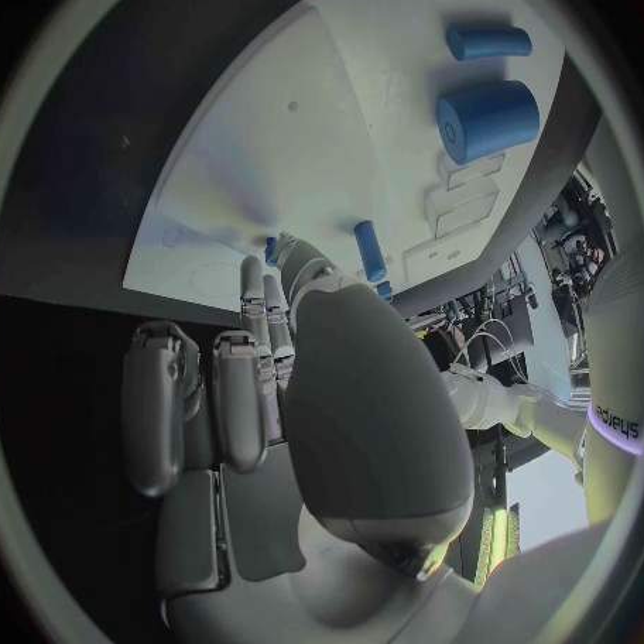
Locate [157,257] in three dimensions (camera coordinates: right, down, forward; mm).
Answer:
(-140, -45, 123)

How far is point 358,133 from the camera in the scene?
0.273ft

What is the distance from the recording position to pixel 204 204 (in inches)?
3.67

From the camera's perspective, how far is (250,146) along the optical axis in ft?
0.248

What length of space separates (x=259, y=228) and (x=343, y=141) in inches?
2.87

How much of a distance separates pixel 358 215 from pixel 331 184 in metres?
0.039

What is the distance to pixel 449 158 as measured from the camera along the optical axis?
0.105 meters

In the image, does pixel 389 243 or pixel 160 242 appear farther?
pixel 389 243

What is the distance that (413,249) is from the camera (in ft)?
0.717

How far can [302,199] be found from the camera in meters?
0.115

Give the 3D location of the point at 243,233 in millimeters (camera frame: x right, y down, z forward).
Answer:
(-56, -51, 125)

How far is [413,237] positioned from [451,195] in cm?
7.2

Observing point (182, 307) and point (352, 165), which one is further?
point (182, 307)

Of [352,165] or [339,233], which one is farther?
[339,233]

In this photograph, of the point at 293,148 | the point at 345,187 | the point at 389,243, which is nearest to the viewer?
the point at 293,148

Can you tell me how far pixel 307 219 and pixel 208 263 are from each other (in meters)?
0.097

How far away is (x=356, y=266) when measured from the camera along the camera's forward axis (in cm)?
22.1

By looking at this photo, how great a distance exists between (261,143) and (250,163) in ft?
0.037

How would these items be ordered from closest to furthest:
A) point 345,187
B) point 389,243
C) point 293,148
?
point 293,148 < point 345,187 < point 389,243

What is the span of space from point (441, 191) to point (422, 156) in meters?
0.043

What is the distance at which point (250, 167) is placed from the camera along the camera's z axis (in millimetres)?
85

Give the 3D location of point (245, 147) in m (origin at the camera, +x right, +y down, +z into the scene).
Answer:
(-0.038, -0.070, 0.075)

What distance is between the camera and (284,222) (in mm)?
128
